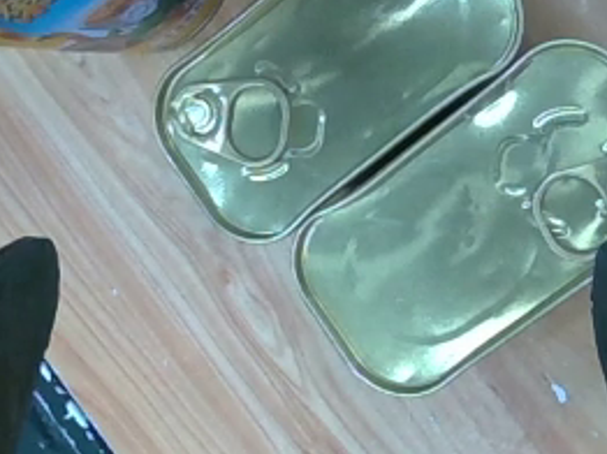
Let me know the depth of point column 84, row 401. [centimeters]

32.6

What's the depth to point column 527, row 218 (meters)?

0.221

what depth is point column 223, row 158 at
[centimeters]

24.3

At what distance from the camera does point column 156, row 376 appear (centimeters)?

31.5

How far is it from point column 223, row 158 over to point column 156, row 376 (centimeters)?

10.4

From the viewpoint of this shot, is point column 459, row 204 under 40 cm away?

yes

